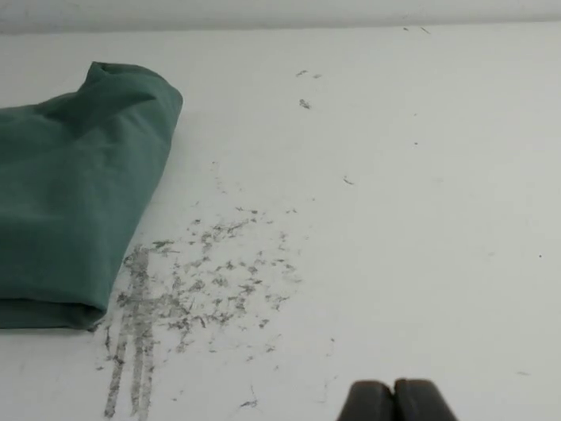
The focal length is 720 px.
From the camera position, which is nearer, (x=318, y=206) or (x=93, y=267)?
(x=93, y=267)

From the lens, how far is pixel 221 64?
0.662 metres

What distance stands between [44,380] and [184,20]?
0.516 metres

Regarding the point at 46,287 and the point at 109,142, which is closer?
the point at 46,287

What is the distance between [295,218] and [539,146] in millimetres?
188

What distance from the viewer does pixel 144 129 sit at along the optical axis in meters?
0.464

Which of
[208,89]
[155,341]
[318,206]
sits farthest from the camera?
[208,89]

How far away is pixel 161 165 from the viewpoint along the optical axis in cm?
46.7

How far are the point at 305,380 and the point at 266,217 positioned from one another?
0.140 m

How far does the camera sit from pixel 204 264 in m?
0.399

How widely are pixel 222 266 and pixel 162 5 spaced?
0.449m

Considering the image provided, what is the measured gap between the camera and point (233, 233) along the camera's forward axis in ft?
1.385

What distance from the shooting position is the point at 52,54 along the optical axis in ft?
2.351

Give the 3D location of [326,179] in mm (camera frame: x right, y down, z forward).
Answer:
(30, -20, 470)

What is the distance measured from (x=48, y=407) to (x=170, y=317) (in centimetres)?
6.9

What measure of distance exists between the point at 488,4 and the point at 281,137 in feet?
1.080

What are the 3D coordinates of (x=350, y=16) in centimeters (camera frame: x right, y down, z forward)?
(7.2, -20.0, 74.9)

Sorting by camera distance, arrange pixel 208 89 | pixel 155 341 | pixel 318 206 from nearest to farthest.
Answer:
pixel 155 341 → pixel 318 206 → pixel 208 89

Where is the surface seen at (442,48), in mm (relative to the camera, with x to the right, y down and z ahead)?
(149, -149, 660)

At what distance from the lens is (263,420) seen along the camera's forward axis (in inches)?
11.80

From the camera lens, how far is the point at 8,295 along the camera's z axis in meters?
0.357

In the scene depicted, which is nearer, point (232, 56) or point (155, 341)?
point (155, 341)

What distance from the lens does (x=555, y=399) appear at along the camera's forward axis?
0.294 m
